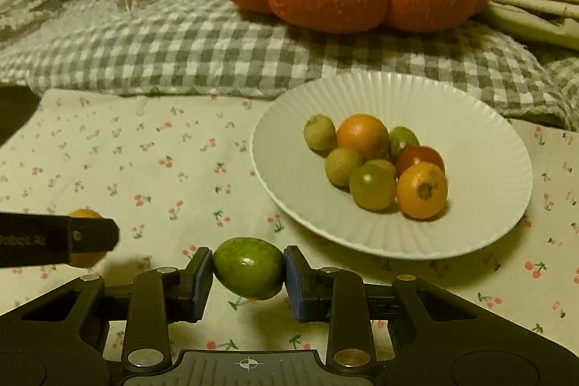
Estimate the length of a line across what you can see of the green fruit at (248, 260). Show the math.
Real size ≈ 2.3 cm
Endpoints: (248, 237), (248, 299)
Apparent size = 299 - 237 = 62 px
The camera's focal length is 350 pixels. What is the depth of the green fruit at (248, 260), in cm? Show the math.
Depth = focal length × real size / apparent size = 350 × 2.3 / 62 = 13.0 cm
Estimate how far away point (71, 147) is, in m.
0.35
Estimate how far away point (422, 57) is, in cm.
32.4
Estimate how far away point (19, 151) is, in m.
0.36
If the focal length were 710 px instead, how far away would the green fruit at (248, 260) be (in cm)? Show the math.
Depth = focal length × real size / apparent size = 710 × 2.3 / 62 = 26.3 cm
